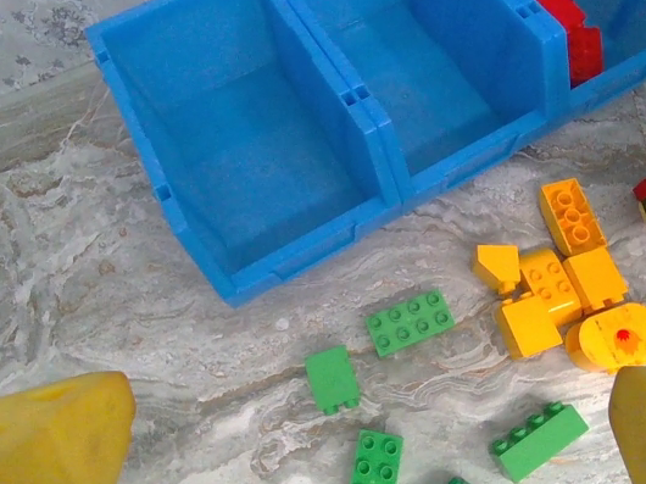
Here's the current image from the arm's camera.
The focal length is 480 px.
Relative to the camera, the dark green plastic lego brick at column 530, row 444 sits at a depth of 32.1 centimetres.
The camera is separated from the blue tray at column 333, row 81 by 34.5 centimetres.
